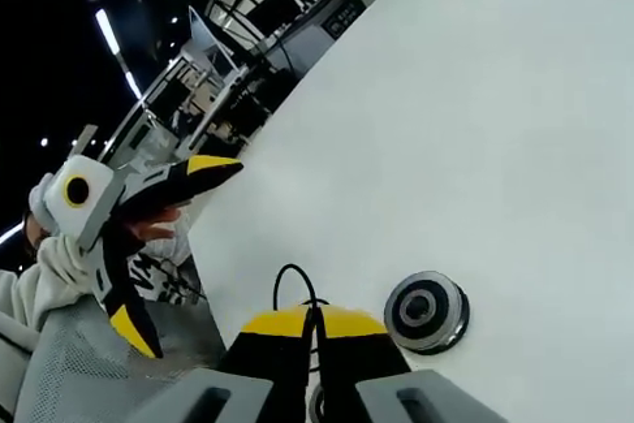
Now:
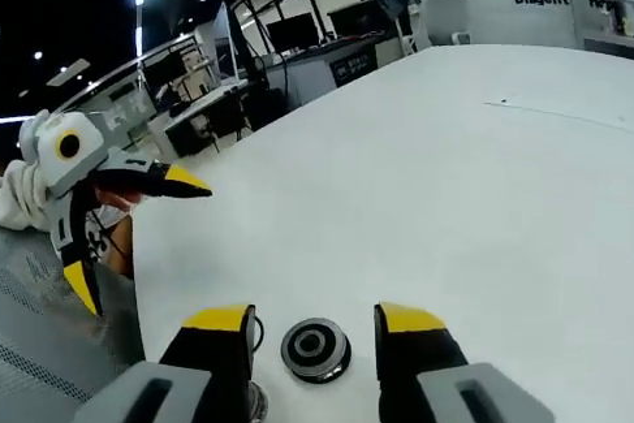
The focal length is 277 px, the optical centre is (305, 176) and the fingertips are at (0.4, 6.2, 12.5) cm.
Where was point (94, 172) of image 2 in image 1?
[117, 208]
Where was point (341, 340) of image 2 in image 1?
[454, 292]
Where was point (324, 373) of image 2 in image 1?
[445, 338]
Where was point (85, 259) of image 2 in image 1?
[131, 301]
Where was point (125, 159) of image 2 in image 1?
[143, 179]
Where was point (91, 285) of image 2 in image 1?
[143, 326]
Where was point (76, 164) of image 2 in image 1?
[93, 207]
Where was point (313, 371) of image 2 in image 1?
[430, 341]
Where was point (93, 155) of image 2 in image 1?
[107, 191]
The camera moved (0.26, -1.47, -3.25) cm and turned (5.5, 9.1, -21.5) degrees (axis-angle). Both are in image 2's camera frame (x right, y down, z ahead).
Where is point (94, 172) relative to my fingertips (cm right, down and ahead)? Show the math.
In image 1: (117, 208)
Lens distortion: too large to triangulate
Depth: about 22.0 cm
Right of the camera: about -21.4 cm
Down from the camera: about -0.4 cm
From the fingertips = (right, down, depth) - fingertips = (-21.4, -0.4, 22.0) - (0.4, 6.2, 12.5) = (-21.8, -6.6, 9.5) cm
Between the fingers? no
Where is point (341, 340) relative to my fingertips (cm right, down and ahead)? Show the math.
In image 1: (454, 292)
Lens distortion: too large to triangulate
Depth: about 14.4 cm
Right of the camera: about 2.1 cm
Down from the camera: about 9.8 cm
From the fingertips = (right, down, depth) - fingertips = (2.1, 9.8, 14.4) - (0.4, 6.2, 12.5) = (1.7, 3.6, 1.9) cm
Between the fingers? no
